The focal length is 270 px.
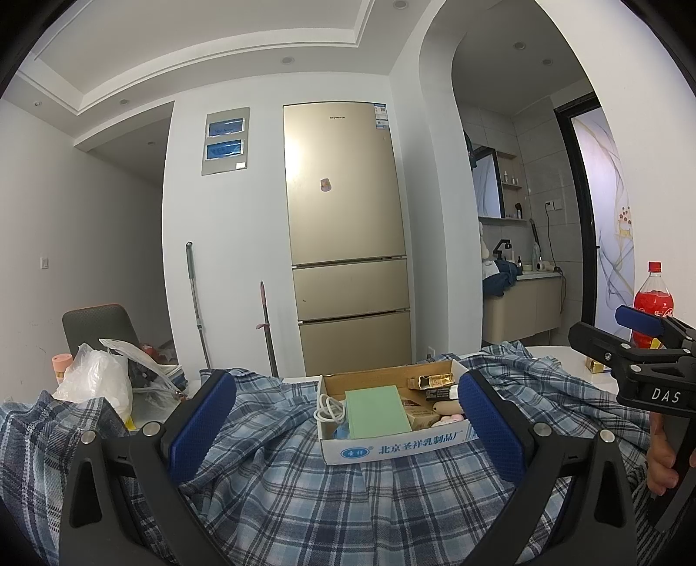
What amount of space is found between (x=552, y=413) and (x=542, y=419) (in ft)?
0.07

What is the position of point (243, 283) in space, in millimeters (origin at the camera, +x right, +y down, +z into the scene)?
(-656, -63, 1599)

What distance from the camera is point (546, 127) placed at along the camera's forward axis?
142.8 centimetres

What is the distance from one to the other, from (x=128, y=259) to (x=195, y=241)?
6.162ft

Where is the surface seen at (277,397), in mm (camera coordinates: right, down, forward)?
(-126, 185, 441)

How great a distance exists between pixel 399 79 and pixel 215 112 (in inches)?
52.73

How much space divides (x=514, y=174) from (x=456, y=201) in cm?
111.0

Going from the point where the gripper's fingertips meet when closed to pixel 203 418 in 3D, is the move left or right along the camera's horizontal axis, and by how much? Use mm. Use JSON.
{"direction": "left", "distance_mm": 48}

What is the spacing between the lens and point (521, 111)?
63.98 inches

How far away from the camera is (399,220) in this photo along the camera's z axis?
1.19 m

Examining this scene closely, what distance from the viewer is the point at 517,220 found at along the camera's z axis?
6.049 feet

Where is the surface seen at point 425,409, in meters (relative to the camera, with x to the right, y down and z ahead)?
(0.106, 0.157, 0.329)

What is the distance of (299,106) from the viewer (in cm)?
105.9

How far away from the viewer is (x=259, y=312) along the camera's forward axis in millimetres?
1630

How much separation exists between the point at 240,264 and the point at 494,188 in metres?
2.01

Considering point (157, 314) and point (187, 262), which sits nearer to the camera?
point (187, 262)

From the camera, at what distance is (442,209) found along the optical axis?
1306 millimetres

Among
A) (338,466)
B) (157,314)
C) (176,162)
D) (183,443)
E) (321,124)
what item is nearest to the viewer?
(183,443)

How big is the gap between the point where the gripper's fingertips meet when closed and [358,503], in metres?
0.18

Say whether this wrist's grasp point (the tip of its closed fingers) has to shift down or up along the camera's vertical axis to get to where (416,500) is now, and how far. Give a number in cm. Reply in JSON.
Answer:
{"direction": "down", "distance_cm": 16.4}

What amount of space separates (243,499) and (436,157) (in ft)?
5.09

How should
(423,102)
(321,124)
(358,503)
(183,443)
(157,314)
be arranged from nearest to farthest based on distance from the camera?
(183,443) → (358,503) → (321,124) → (423,102) → (157,314)

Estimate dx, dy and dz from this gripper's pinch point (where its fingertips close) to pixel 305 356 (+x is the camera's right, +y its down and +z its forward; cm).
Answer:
(-19.3, 25.3, 106.0)

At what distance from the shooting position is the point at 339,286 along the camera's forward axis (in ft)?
3.88

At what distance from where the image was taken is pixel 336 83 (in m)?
1.54

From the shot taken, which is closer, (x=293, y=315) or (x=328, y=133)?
(x=328, y=133)

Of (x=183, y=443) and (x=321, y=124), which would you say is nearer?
(x=183, y=443)
